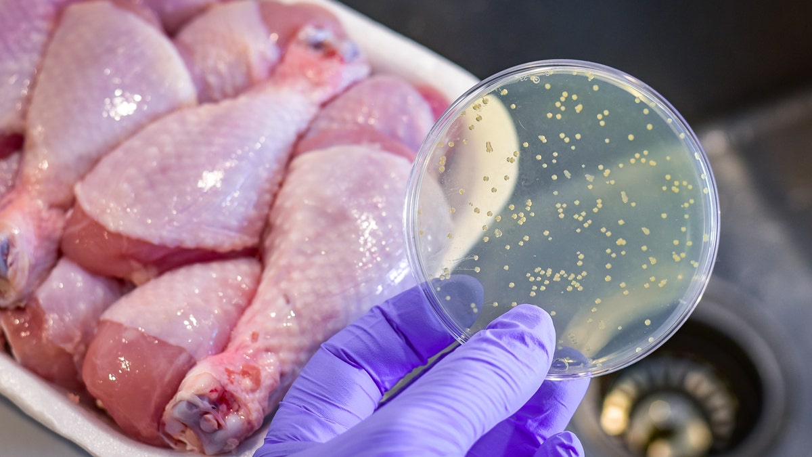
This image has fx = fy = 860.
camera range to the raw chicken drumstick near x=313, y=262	0.270 m
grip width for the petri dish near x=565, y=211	0.091 m
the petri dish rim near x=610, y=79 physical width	0.091 m
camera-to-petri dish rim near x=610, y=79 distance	0.251 m
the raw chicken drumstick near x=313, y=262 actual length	0.132 m
